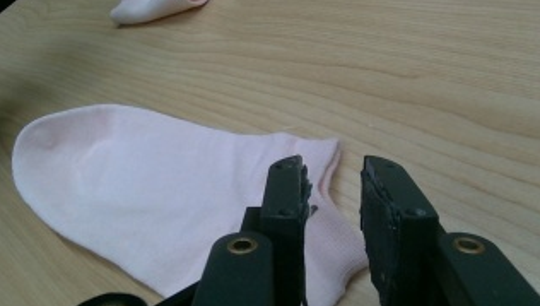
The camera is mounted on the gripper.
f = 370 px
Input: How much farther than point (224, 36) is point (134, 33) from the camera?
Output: approximately 49 millimeters
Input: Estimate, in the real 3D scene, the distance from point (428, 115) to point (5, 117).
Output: approximately 299 millimeters
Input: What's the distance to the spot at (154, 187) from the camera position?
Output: approximately 190 millimeters
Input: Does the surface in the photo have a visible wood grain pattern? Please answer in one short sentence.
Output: Yes, the surface shows a wood grain pattern.
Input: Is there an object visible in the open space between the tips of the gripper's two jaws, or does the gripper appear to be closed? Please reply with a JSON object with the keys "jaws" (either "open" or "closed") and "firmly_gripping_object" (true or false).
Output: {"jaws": "open", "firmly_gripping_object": false}
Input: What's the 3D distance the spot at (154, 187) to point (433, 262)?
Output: approximately 150 millimeters
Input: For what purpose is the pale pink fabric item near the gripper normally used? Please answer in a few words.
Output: Covering a foot
